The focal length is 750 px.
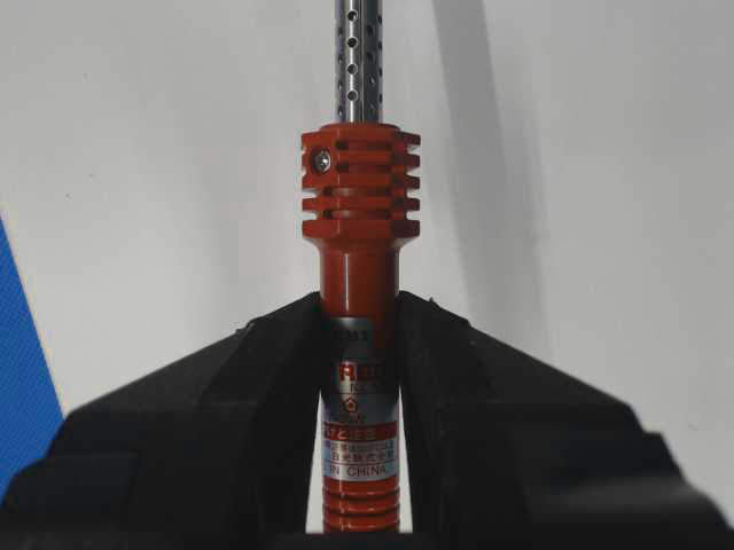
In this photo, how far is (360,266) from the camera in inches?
5.88

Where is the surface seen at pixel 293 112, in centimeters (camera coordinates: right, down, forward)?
(-1.9, -4.7, 20.2)

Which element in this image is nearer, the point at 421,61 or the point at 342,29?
the point at 342,29

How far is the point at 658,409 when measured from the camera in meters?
0.236

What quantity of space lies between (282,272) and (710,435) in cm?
14.7

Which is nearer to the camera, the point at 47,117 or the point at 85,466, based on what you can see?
the point at 85,466

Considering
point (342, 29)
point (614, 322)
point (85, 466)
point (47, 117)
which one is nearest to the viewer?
point (85, 466)

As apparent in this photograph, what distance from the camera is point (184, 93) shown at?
199 mm

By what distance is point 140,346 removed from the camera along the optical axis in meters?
0.220

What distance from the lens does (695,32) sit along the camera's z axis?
203 mm

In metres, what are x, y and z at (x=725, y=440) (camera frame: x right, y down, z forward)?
(0.118, 0.050, 0.241)

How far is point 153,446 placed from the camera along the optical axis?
7.7 centimetres

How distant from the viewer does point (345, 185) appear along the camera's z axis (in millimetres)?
145

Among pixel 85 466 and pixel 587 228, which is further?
pixel 587 228

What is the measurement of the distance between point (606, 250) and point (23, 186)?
16.6 cm

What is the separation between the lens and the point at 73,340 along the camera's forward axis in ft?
0.716

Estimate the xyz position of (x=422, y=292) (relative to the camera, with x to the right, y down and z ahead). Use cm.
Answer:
(1.8, 0.2, 22.0)

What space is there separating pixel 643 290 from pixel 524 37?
0.273ft

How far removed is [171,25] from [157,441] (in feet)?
0.481

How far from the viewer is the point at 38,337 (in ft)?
0.720

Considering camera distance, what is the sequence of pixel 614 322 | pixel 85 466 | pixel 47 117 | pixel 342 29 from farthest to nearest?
pixel 614 322 > pixel 47 117 > pixel 342 29 > pixel 85 466

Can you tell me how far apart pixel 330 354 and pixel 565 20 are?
11.6cm

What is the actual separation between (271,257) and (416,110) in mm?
58
